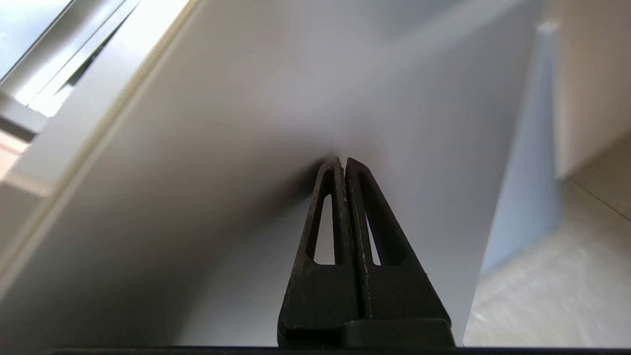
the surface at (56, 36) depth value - 281 mm
